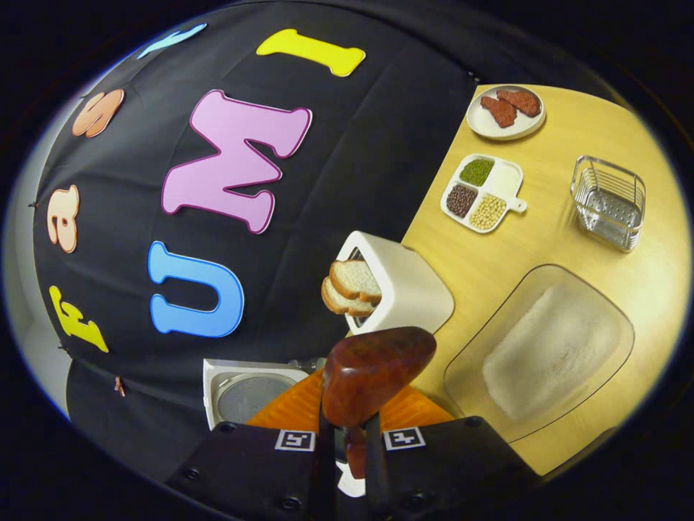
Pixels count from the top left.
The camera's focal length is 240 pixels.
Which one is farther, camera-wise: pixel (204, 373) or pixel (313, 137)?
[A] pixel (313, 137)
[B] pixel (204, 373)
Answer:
A
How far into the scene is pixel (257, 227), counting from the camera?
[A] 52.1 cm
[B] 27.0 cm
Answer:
A
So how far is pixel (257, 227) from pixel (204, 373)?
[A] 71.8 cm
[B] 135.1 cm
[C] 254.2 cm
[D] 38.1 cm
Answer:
D
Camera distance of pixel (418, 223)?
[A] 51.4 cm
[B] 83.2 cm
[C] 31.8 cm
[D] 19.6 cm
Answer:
A
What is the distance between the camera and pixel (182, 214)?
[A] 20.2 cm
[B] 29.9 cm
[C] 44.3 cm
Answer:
C
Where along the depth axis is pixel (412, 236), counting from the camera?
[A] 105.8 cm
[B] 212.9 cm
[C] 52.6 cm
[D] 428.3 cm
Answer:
C
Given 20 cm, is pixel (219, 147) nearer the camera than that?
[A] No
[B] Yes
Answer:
A
